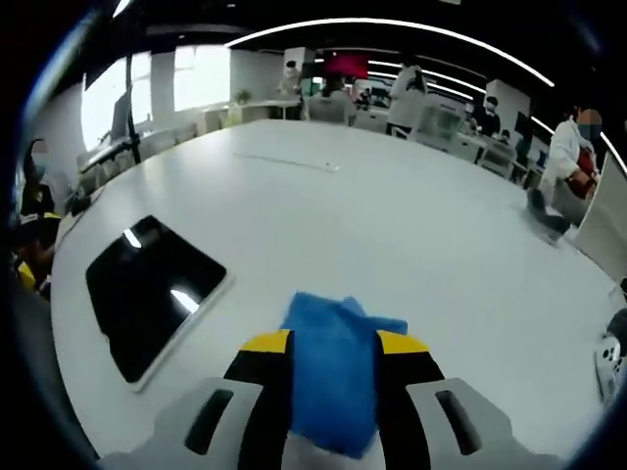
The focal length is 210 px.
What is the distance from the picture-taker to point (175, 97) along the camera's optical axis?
301.2cm

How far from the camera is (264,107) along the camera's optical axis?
3.504m

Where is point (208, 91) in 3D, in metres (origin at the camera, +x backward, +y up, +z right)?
(-3.671, 3.811, -2.967)

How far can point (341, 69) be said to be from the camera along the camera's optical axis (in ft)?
6.967

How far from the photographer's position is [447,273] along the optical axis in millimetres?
209

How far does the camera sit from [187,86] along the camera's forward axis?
311.2cm

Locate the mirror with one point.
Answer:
[153,294]

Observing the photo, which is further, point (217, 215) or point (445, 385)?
point (217, 215)

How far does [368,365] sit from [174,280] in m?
0.194

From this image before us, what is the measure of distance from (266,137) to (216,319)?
0.654m

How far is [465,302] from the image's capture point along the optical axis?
0.178 m

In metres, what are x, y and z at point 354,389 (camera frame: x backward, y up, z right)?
(-0.107, -0.097, 0.020)

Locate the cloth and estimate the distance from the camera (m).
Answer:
[334, 358], 0.124 m

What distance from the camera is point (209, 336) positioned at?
138mm

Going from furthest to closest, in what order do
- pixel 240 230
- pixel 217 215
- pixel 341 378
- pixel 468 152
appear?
pixel 468 152 → pixel 217 215 → pixel 240 230 → pixel 341 378

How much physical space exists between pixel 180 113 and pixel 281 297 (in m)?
5.494

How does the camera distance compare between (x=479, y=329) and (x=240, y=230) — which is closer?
(x=479, y=329)

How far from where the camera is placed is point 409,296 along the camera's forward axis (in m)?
0.185

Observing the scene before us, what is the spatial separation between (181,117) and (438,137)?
16.928ft
